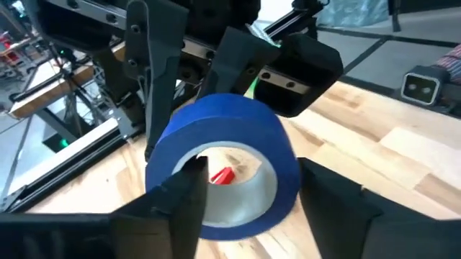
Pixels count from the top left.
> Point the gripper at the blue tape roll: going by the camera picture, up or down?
up
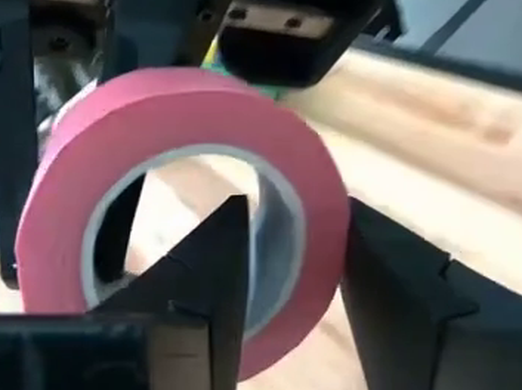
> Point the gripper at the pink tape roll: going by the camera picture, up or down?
up
